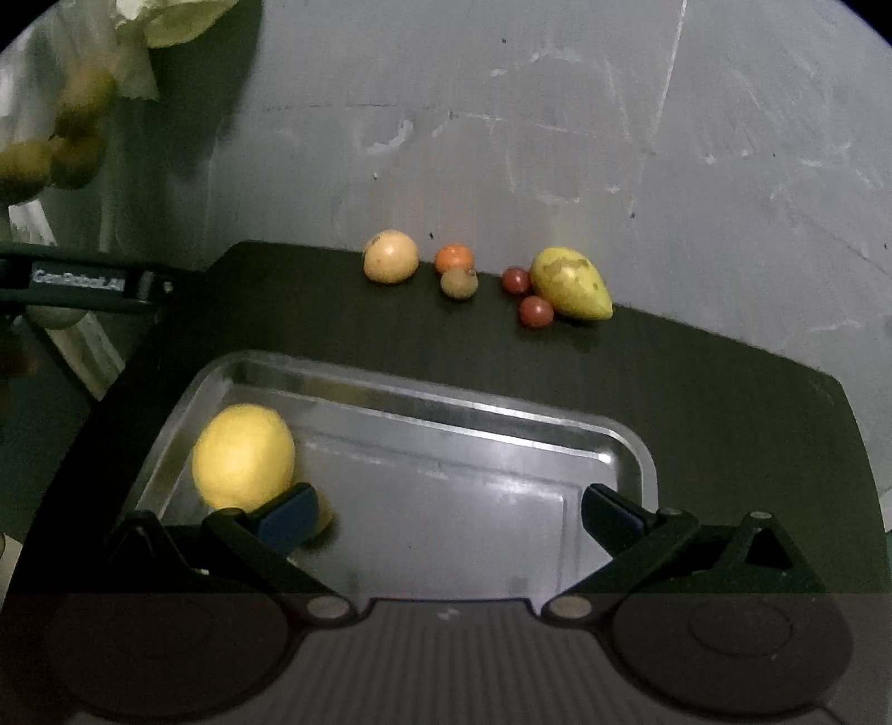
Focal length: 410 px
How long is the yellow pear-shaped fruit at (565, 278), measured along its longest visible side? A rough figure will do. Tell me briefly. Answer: Roughly 3 inches.
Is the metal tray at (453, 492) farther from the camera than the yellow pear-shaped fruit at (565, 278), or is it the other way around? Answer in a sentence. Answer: I think the yellow pear-shaped fruit.
